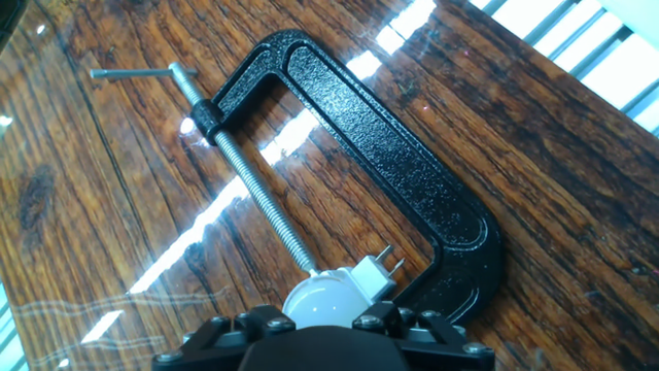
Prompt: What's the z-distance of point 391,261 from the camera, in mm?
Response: 343 mm.

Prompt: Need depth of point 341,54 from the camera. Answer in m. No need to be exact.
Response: 0.40 m.

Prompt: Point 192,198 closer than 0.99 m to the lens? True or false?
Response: True.

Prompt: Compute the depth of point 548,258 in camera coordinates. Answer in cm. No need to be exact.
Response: 29 cm.

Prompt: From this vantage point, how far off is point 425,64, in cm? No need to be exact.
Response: 36 cm.

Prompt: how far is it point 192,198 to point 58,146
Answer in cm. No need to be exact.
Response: 25 cm.

